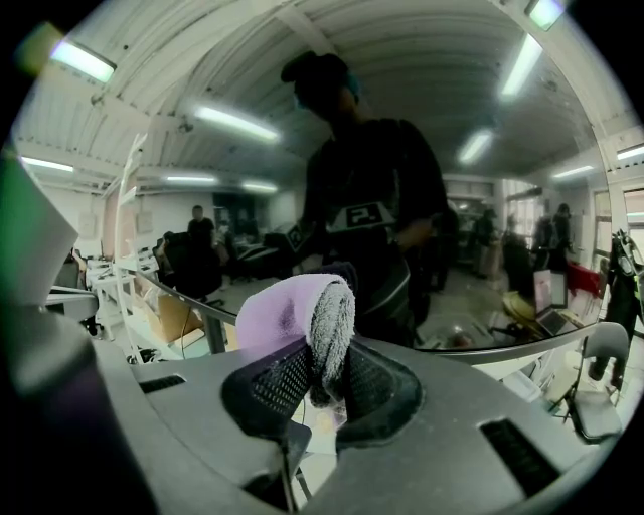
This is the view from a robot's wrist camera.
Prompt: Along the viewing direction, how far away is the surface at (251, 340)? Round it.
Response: 11 cm

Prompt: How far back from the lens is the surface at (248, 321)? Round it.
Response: 11 cm

